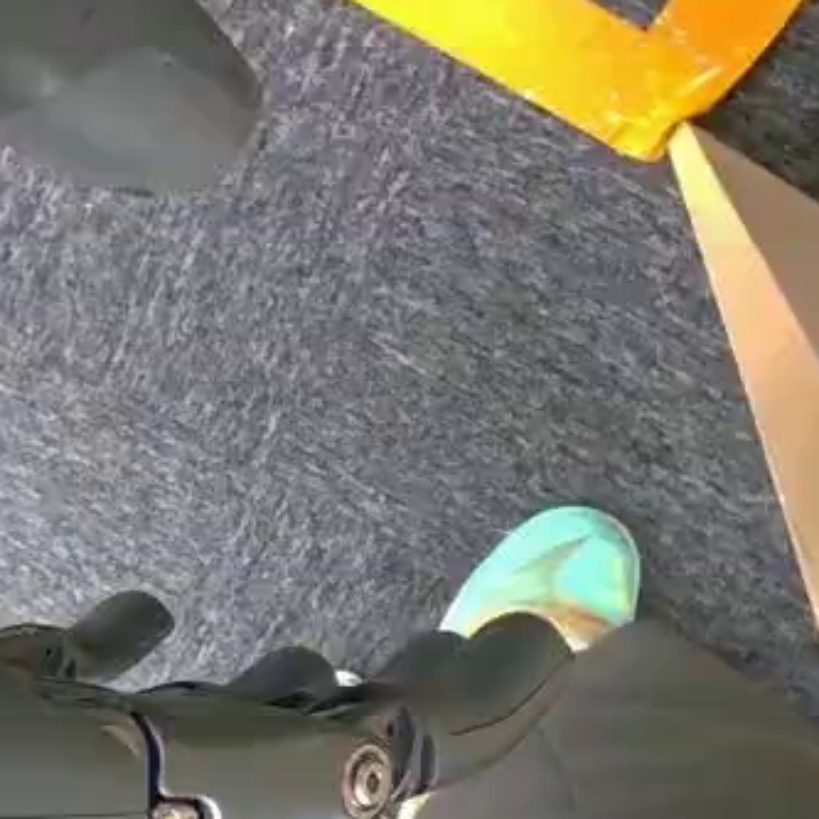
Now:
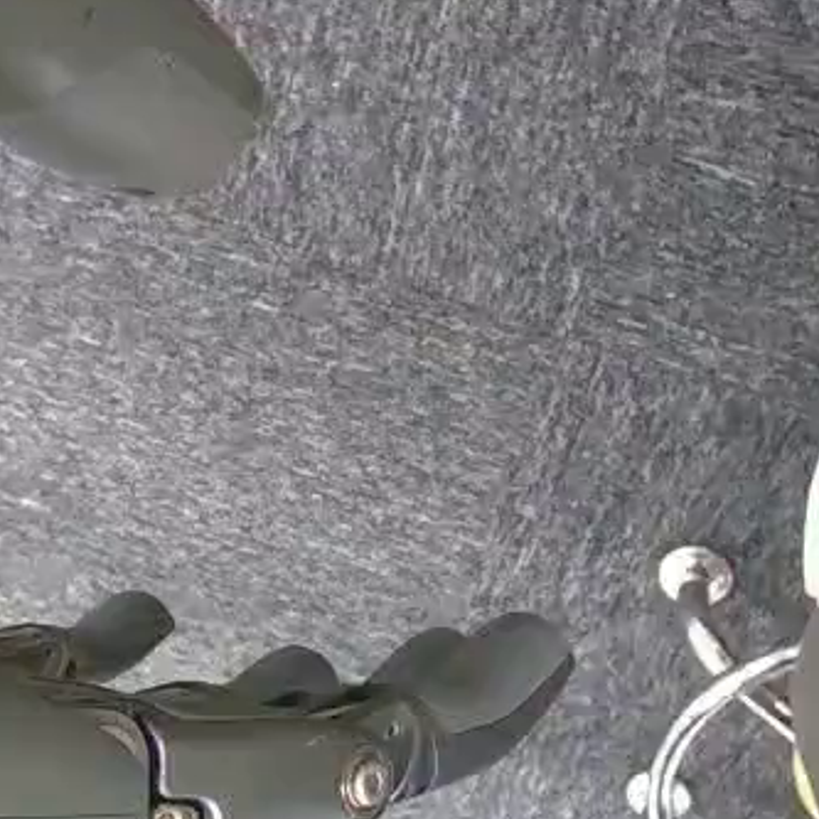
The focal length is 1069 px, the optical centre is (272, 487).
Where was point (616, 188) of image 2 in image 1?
[315, 351]
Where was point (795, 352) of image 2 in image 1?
[444, 521]
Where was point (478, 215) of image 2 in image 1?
[197, 348]
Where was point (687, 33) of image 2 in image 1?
[386, 237]
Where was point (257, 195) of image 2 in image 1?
[6, 285]
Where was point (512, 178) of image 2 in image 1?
[230, 323]
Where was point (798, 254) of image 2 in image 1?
[455, 440]
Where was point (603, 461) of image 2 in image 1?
[280, 583]
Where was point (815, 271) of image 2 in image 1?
[466, 457]
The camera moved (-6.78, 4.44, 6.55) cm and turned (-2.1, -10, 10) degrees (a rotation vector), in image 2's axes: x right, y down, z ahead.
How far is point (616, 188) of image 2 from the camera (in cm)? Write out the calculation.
In image 1: (315, 351)
Lens distortion: small
With the camera's turn undone = (315, 351) rotated by (2.1, 10, -10) degrees = (476, 286)
Parallax in x = 476 − 616 = -140 px
Pixels from centre = 476 − 272 = 204 px
Depth = (focal length × move right − pixels from centre × move ahead) ÷ parallax = (1069 × (-6.78) − 204 × 6.55) ÷ (-140) = (-7247.82 − 1336.2) ÷ (-140) = -8584.02 ÷ (-140) = 61.3 cm
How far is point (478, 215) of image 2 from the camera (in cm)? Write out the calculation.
In image 1: (197, 348)
Lens distortion: small
With the camera's turn undone = (197, 348) rotated by (2.1, 10, -10) degrees = (357, 307)
Parallax in x = 357 − 478 = -121 px
Pixels from centre = 357 − 272 = 85 px
Depth = (focal length × move right − pixels from centre × move ahead) ÷ parallax = (1069 × (-6.78) − 85 × 6.55) ÷ (-121) = (-7247.82 − 556.75) ÷ (-121) = -7804.57 ÷ (-121) = 64.5 cm
